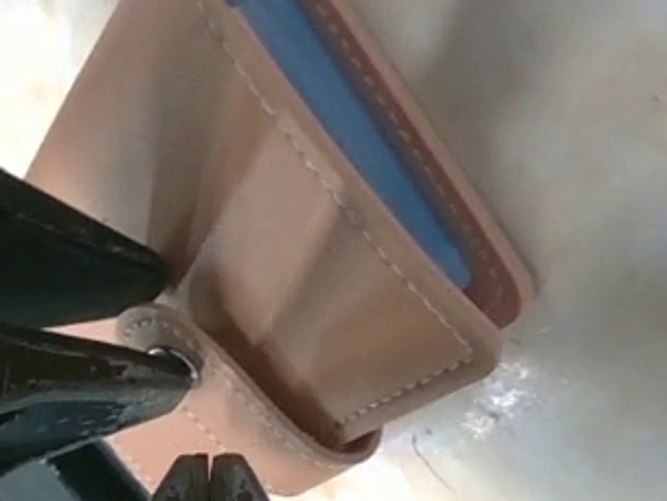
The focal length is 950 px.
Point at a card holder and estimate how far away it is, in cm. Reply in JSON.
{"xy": [240, 143], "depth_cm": 12.9}
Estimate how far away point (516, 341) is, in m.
0.14
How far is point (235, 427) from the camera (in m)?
0.16
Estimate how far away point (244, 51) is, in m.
0.12
